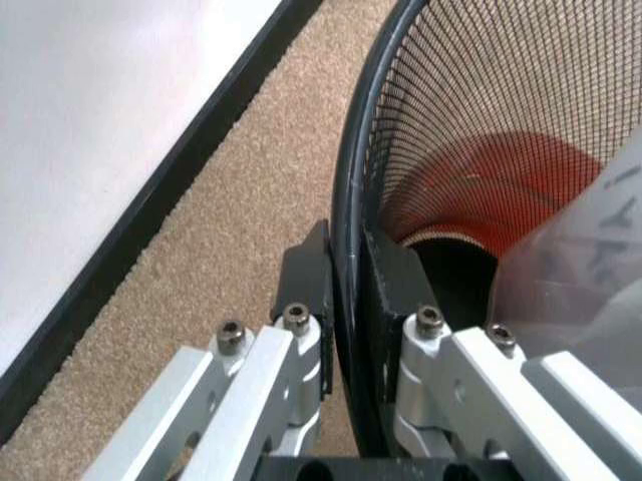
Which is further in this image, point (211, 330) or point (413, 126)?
point (211, 330)

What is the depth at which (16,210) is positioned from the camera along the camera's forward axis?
0.237 metres

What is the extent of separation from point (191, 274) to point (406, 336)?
322 mm

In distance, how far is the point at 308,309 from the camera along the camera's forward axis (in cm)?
9.0

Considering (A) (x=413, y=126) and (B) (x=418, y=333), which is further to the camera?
(A) (x=413, y=126)

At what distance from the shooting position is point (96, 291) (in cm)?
33.3

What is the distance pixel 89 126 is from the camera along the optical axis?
0.834ft

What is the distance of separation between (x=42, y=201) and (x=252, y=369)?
0.270 m

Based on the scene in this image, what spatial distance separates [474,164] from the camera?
223 millimetres

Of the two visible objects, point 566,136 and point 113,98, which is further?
point 113,98

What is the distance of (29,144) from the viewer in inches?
8.85

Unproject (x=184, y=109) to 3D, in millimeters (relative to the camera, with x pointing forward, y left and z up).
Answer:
(330, 138, 102)

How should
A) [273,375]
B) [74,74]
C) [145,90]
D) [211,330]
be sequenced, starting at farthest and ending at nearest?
[211,330] > [145,90] > [74,74] > [273,375]

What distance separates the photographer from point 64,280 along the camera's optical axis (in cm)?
30.0

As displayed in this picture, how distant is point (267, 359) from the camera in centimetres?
7.5

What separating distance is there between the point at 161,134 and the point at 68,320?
16.5 centimetres

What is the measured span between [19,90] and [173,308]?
197 millimetres

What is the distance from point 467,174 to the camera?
228 mm

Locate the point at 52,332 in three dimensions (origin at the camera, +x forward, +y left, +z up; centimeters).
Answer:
(31.0, 25.6, -6.4)

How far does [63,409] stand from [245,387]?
1.234 ft

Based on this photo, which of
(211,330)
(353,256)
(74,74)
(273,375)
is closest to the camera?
(273,375)

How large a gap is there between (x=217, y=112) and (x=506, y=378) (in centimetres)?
35.7

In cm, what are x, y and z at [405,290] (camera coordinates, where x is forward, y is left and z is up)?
(9.7, -2.6, -1.0)
